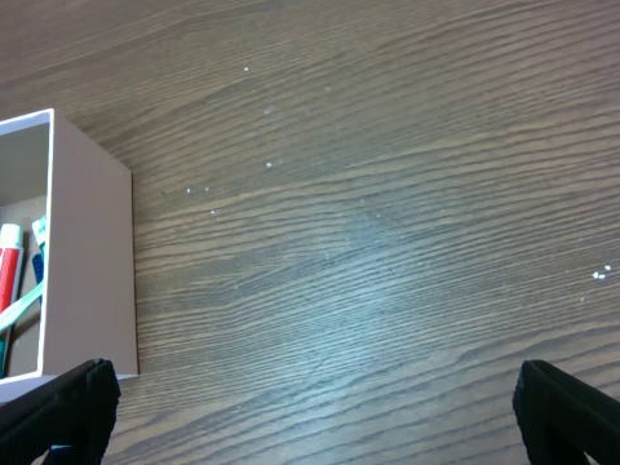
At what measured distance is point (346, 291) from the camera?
1.061ft

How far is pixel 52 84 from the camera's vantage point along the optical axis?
0.448 m

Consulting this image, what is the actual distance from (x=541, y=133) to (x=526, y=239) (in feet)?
0.303

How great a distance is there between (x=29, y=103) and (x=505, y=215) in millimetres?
485

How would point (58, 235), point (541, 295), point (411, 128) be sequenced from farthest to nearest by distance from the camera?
point (411, 128) → point (541, 295) → point (58, 235)

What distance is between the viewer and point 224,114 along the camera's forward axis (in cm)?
39.6

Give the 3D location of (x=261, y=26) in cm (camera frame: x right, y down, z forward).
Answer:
(-4.9, -20.9, 42.3)

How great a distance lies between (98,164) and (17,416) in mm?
311

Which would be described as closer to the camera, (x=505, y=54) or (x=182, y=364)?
(x=182, y=364)

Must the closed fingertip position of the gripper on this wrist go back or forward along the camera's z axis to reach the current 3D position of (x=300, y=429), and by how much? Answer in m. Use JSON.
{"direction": "forward", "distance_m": 0.203}

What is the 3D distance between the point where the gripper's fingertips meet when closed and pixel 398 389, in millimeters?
223

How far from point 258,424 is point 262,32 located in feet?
1.181

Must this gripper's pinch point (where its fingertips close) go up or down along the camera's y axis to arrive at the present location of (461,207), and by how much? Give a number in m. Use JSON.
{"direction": "up", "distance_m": 0.054}

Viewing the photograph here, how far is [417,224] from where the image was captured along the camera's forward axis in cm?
33.1

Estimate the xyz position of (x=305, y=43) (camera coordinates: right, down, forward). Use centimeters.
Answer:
(-0.4, -18.5, 40.7)

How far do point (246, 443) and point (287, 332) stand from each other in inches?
3.29

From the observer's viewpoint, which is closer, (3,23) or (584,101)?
(584,101)

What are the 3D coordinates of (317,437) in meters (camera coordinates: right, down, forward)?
(0.005, 0.144, 0.295)

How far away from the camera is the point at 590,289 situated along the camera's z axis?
29.4 cm

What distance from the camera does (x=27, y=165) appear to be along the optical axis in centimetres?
34.9

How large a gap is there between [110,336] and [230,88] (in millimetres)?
247

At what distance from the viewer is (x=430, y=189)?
0.338 metres

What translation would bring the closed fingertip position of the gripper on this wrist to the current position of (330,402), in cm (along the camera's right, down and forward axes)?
(1.5, 8.7, 20.6)

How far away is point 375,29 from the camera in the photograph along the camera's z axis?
0.398m

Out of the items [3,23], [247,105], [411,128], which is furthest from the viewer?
[3,23]

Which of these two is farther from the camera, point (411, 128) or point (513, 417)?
point (411, 128)

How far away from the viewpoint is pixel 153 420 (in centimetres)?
31.8
